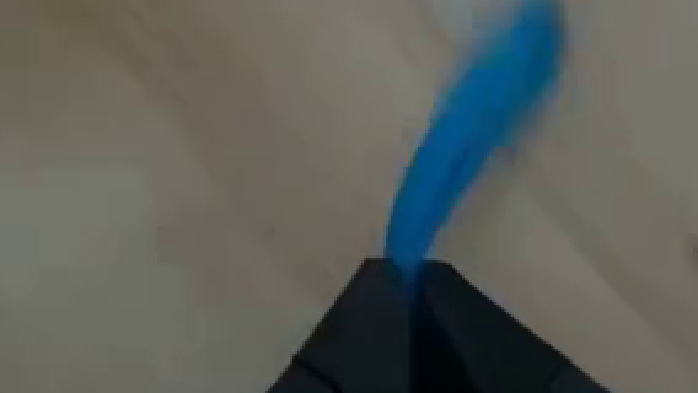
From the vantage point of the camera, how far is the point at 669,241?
138mm

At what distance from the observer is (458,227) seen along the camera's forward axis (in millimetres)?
137

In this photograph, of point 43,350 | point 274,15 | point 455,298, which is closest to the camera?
point 455,298

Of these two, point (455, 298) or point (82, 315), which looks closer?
point (455, 298)

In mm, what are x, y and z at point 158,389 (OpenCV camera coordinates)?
(-30, 30, 124)

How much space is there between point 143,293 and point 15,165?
33mm

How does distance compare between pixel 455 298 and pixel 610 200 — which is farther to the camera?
pixel 610 200

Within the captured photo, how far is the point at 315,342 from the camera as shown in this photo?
3.16 inches

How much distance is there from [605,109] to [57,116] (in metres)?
0.099

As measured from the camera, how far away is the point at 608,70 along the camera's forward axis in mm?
150

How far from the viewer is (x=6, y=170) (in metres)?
0.136

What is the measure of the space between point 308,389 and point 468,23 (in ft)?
0.329

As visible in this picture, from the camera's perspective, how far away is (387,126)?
144 mm

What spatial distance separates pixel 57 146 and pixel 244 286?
0.042 m

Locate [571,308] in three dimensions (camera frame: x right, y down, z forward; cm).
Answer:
(3.6, 1.8, 13.3)

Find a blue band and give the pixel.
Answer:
(475, 136)

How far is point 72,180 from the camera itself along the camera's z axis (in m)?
0.137

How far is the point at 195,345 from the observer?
12.7 centimetres
